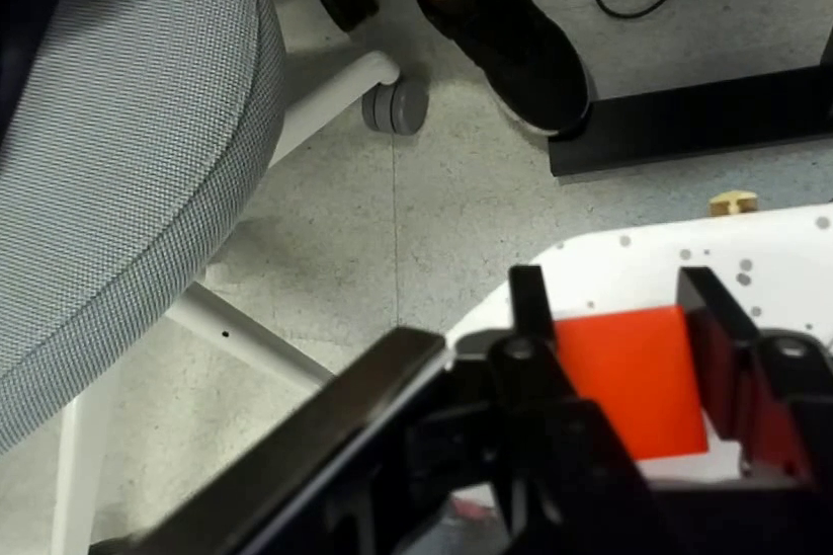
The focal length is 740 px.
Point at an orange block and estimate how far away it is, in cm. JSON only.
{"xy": [623, 350], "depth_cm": 15.8}
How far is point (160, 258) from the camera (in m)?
0.361
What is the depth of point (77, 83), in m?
0.382
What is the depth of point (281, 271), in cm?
84.6
